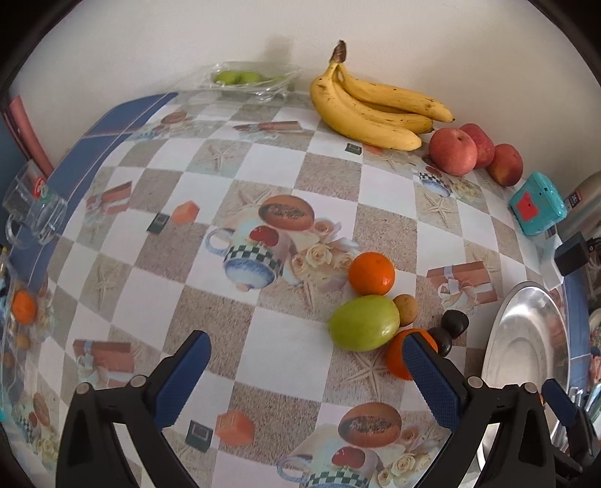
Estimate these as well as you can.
the small brown fruit at <406, 309> camera depth:
16 centimeters
lens-to-green fruit at <363, 323> distance:
14 centimeters
point <143, 371> z distance from camera:
14 centimeters
